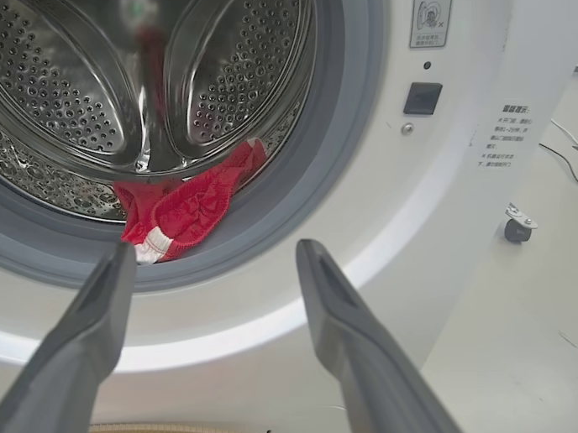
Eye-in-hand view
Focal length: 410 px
The estimated depth of the spot at 197,344 from the camera is 0.370 m.
In the real scene, the spot at 448,70 and the spot at 197,344 are separated by 0.294 m, point to point.
In camera coordinates, the spot at 435,255 has a depth of 0.365 m.
The spot at 433,168 appears at a camera distance of 0.314 m.
Taking depth into account, the spot at 100,240 and the spot at 441,152 are 0.258 m apart.
